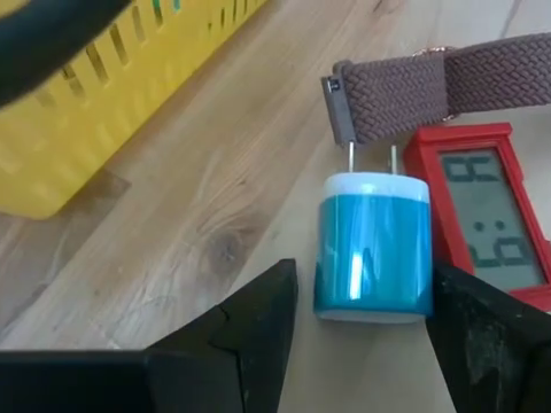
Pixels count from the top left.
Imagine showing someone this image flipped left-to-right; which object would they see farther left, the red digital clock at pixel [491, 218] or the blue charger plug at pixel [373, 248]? The red digital clock.
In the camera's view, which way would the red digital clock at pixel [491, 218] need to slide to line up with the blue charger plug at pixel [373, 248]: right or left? Left.
